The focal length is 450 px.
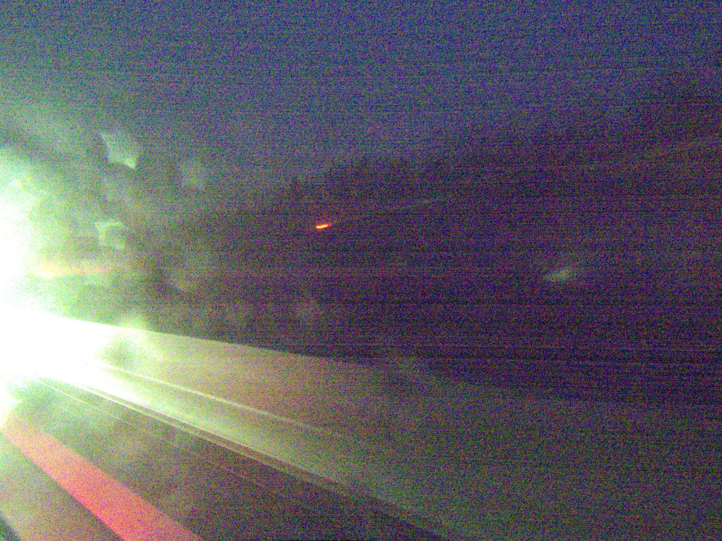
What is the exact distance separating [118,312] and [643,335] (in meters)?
6.75

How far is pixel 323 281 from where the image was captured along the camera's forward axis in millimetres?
5452

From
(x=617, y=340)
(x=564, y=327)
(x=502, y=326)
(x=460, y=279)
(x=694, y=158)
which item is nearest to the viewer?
(x=617, y=340)

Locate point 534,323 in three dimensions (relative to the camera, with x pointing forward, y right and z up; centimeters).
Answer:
(341, 126, -38)

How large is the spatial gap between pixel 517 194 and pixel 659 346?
99.7 feet

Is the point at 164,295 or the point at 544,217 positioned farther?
the point at 544,217

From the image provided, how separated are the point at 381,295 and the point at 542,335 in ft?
5.92

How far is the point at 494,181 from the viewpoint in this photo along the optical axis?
34.8 m

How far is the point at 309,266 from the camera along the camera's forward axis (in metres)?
5.79

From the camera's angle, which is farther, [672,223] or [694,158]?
[694,158]

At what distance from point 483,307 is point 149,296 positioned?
5.69 metres

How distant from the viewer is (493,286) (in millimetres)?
4145

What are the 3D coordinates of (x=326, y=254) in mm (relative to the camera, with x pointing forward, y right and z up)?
(5550, -437, 185)

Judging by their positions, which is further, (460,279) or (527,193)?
(527,193)

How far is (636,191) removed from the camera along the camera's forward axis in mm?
25950

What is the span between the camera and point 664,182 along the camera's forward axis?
90.4 feet

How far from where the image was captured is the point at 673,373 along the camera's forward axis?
2.61m

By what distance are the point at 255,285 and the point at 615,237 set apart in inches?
879

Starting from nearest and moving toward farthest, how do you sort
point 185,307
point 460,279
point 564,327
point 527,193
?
point 564,327 → point 460,279 → point 185,307 → point 527,193

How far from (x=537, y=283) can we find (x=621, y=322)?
91cm

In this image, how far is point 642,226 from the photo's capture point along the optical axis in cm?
2327

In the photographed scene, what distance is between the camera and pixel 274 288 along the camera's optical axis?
5759 millimetres

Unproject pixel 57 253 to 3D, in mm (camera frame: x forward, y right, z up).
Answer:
(44193, -31382, 1759)
